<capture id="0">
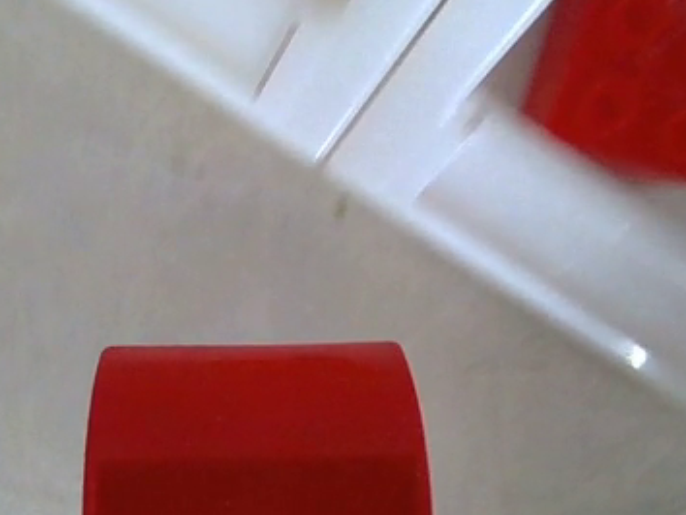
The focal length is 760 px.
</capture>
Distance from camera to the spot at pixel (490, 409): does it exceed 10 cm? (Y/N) Y
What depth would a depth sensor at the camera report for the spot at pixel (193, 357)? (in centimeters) ~8.0 cm
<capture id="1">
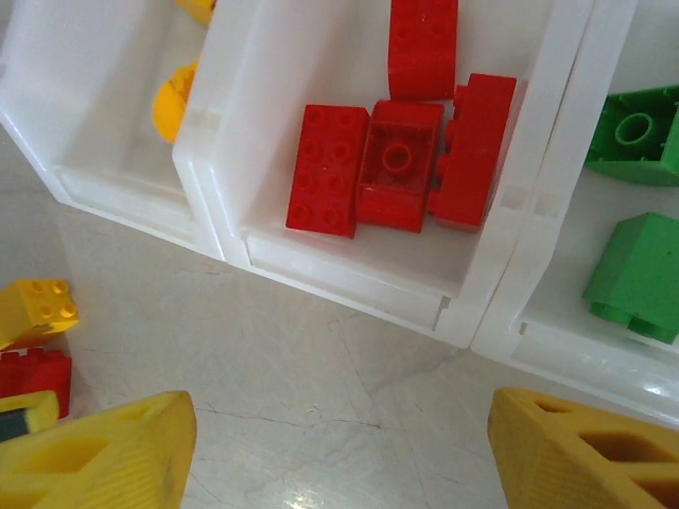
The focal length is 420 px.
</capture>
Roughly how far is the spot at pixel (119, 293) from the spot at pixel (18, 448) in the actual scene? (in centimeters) ~21.6 cm
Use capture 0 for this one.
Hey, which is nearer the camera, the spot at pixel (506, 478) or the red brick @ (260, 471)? the red brick @ (260, 471)
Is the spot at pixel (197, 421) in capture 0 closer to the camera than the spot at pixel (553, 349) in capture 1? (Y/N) Y
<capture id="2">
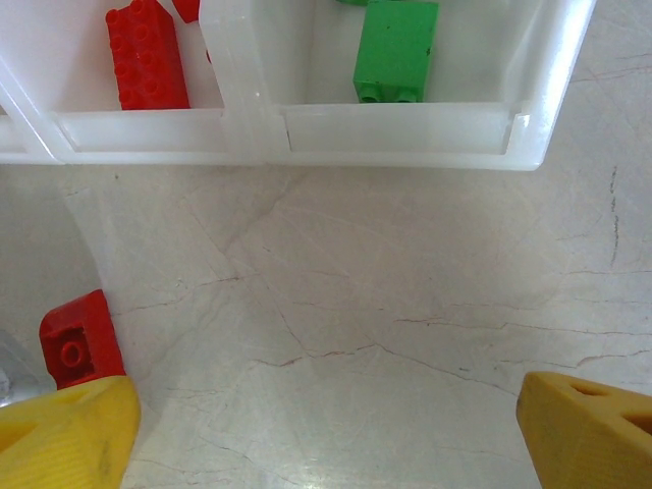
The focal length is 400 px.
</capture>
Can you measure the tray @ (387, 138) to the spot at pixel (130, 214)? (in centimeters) ~16.2 cm
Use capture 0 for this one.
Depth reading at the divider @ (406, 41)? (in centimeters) ~11.0 cm
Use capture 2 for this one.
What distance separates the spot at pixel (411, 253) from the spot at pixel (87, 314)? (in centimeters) ~17.8 cm
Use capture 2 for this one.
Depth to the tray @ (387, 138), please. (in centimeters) ~16.7 cm
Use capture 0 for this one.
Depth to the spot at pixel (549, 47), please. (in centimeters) ~15.3 cm
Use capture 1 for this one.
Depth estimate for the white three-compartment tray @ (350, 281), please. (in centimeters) ~17.8 cm
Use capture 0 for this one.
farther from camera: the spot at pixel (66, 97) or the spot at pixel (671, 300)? the spot at pixel (66, 97)
